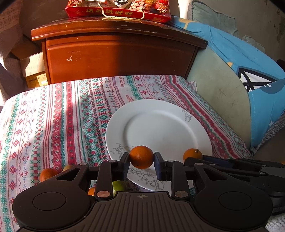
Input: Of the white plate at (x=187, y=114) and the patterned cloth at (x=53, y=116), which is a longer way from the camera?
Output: white plate
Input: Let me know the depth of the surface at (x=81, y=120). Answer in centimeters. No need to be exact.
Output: 24
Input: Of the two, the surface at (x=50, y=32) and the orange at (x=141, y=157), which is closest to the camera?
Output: orange at (x=141, y=157)
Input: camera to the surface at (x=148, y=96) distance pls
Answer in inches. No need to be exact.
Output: 13
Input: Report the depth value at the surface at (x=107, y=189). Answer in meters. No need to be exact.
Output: 0.06
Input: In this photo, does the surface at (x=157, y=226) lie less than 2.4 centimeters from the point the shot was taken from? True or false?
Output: false
